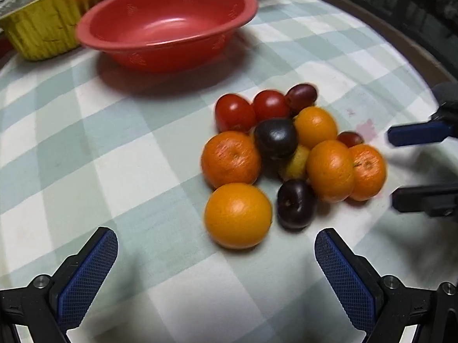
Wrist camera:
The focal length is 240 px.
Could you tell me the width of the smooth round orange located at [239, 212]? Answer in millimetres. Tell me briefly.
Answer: roughly 36 millimetres
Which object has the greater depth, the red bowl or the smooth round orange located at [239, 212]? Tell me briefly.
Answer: The red bowl, by depth.
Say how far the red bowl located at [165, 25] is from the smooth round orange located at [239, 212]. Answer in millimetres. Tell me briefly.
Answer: Just about 274 millimetres.
